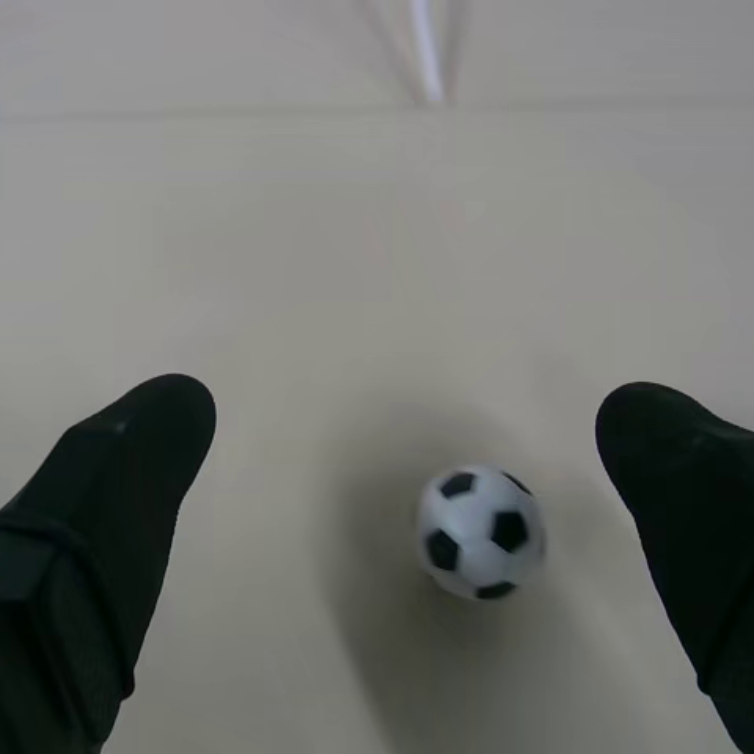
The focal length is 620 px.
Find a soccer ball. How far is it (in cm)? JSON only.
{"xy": [479, 531], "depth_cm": 11.3}
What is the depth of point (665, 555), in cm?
8.5
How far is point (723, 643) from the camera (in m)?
0.072
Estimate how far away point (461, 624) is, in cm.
12.0
